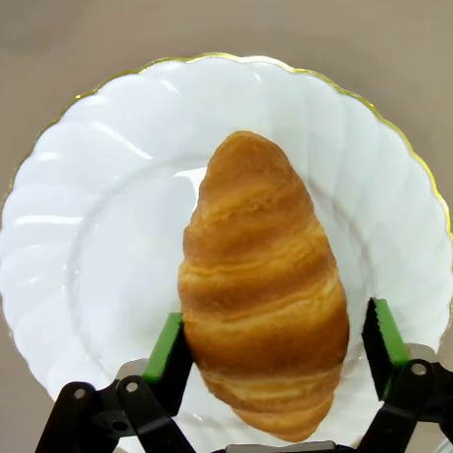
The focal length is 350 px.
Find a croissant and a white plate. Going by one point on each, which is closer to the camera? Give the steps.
Croissant: pixel (264, 307), depth ≈ 11.5 cm
White plate: pixel (98, 210), depth ≈ 14.0 cm
Compare the depths: 11.5 < 14.0
Closer: croissant
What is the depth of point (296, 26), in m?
0.130
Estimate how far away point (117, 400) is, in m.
0.093
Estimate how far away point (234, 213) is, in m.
0.117
